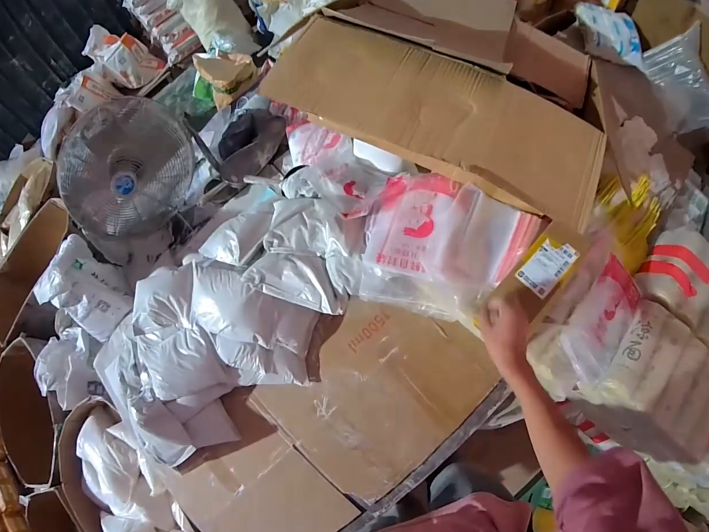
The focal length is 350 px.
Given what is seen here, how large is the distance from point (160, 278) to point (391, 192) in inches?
25.01

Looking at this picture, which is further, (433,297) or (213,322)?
(213,322)

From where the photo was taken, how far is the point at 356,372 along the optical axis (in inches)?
32.47

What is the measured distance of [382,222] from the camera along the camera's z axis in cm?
76.3

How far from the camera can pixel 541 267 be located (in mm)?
612

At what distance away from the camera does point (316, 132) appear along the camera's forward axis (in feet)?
3.16

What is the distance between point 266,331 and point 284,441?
29.0 cm

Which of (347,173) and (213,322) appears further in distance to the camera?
(347,173)

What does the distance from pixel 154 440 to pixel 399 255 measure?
77.9cm

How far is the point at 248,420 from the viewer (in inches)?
32.78

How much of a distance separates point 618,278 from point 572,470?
1.726ft

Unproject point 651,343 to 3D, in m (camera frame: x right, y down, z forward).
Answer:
(0.684, 0.193, 0.592)

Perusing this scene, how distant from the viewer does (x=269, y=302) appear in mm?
785

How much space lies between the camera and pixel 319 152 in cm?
95.6

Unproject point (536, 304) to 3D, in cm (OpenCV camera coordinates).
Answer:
(33.7, 7.5, 59.4)

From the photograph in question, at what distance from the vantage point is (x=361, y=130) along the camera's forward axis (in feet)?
1.68

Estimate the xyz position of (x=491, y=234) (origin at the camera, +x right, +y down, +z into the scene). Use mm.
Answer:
(291, -67, 709)

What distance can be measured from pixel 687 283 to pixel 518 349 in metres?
0.61

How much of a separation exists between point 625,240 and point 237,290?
1.02 meters

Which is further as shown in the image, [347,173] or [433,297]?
[347,173]

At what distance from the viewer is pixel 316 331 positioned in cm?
86.0
